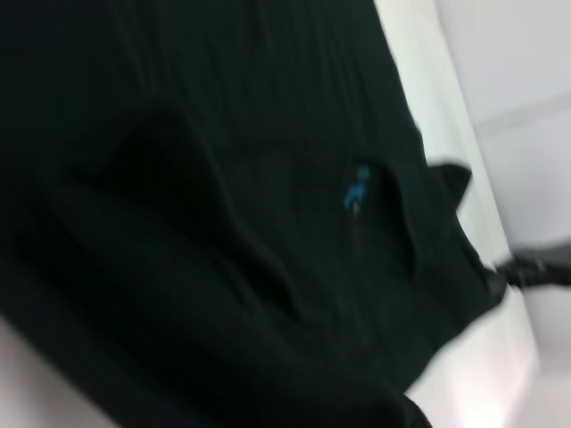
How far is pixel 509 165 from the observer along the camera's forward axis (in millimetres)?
819

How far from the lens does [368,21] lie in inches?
19.58

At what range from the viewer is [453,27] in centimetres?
83.9

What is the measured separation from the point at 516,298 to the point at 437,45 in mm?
375

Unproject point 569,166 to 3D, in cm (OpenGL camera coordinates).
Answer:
(41.1, 7.2, -77.8)

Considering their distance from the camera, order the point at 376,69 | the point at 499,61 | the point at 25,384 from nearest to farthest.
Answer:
the point at 25,384 < the point at 376,69 < the point at 499,61

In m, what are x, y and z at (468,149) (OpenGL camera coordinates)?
(0.265, 0.095, -0.767)

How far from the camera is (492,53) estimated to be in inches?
31.99

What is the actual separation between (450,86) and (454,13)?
0.14 metres

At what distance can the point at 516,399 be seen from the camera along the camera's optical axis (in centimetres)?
61.6

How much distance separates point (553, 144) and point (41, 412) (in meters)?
0.80

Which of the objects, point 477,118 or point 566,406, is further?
point 477,118

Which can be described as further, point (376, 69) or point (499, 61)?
point (499, 61)

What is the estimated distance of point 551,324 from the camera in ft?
2.70

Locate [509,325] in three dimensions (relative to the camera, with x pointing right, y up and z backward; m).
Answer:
(0.291, -0.137, -0.695)

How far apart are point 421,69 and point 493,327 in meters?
0.31

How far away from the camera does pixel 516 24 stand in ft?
2.60

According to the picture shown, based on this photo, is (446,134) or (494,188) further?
(494,188)

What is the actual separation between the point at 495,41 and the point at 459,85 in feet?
0.25

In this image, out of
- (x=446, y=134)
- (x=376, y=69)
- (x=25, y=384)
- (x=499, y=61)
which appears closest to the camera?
(x=25, y=384)

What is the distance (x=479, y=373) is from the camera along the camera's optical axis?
0.52 meters

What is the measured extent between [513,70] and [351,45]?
0.47 m

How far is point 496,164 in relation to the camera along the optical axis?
827 mm
